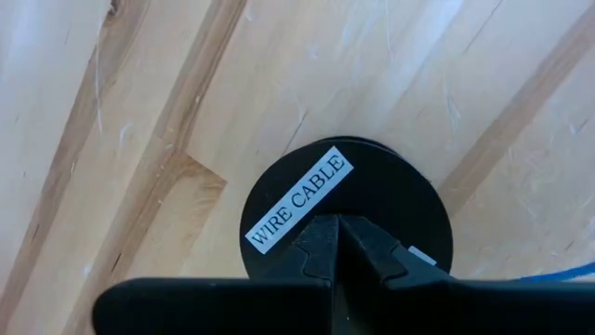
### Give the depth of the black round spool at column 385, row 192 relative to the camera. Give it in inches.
4.0

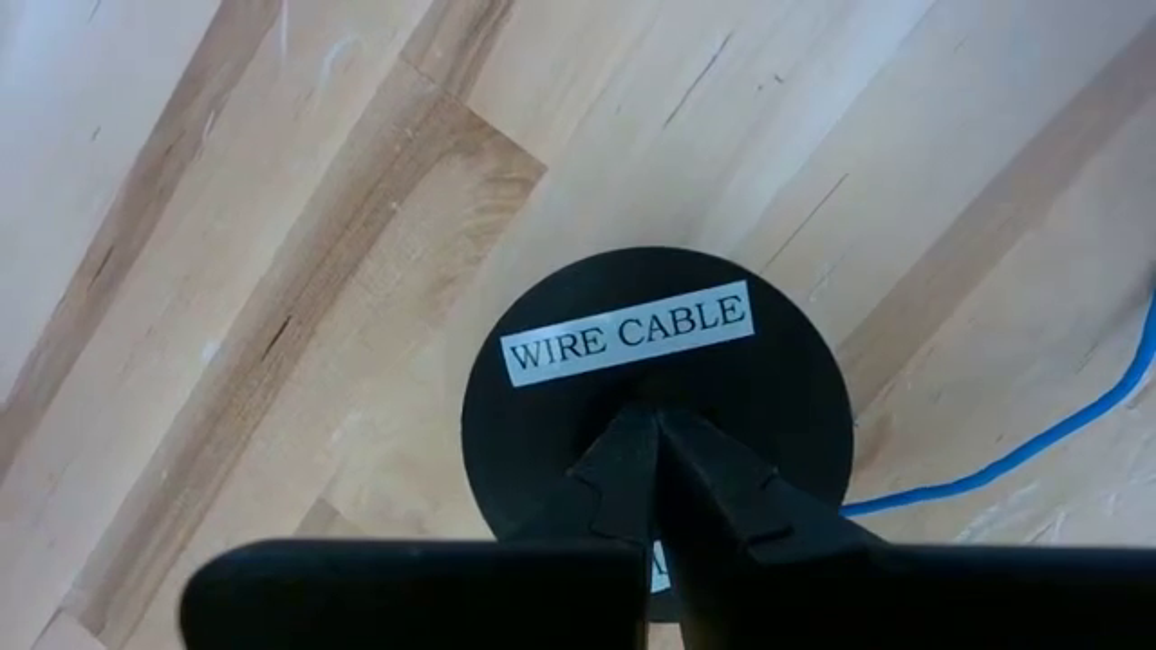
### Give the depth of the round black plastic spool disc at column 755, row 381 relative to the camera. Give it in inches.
4.5

